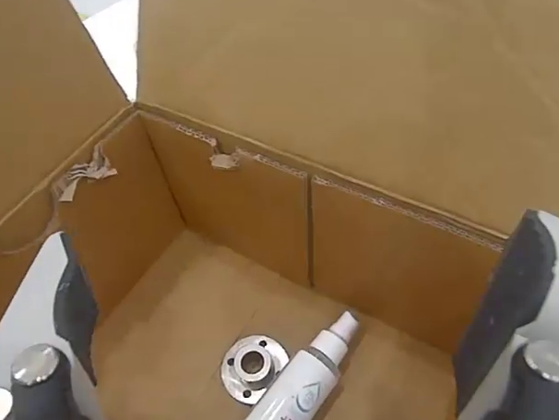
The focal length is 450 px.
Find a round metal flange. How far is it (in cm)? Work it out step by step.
Position in the image: (254, 362)
Opposite edges: (230, 393), (271, 338)
Apparent span = √((271 − 230)² + (393 − 338)²) = 69 px
Real span ≈ 5.3 cm
Depth = focal length × real span / apparent span = 450 × 5.3 / 69 = 34.6 cm
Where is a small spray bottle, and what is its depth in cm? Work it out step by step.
Position in the image: (286, 409)
Opposite edges: (277, 377), (318, 407)
Apparent span = √((318 − 277)² + (407 − 377)²) = 51 px
Real span ≈ 3.6 cm
Depth = focal length × real span / apparent span = 450 × 3.6 / 51 = 31.8 cm
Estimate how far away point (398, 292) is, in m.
0.33
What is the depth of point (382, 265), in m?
0.32
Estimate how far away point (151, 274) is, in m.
0.42
